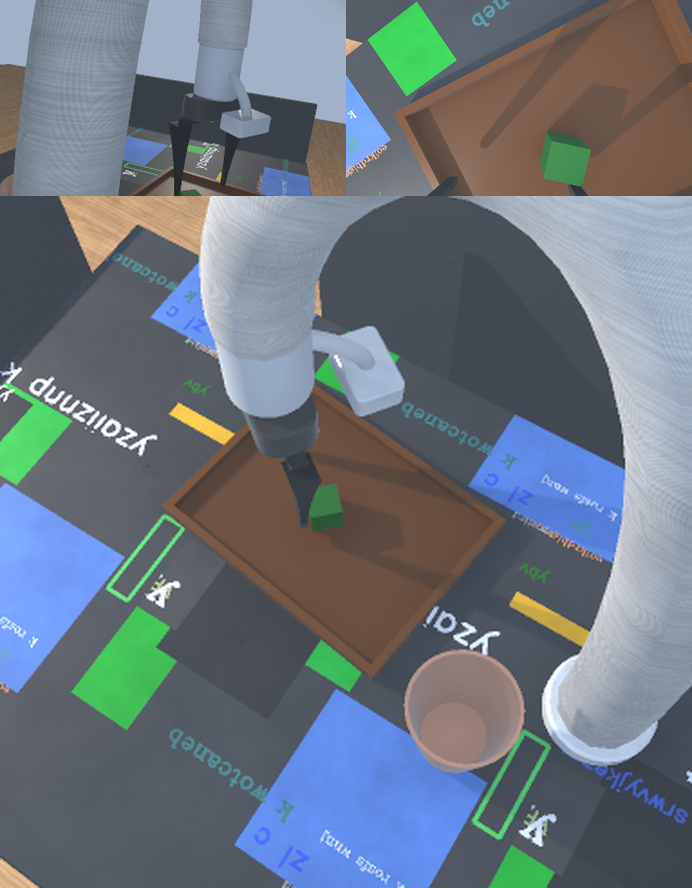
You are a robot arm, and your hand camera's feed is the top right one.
**Question:** Which is further off, the cube located at <564, 158> or the point at <369, 138>?
**Answer:** The point at <369, 138>, by depth.

**Question:** Would you say the tray located at <573, 90> lies more than 30cm from where the camera is? Write 1 for yes and 0 for no.
**Answer:** 0

**Question:** does the camera sit more than 30cm from the point at <669, 63>
Write 1 for yes and 0 for no.
**Answer:** 0

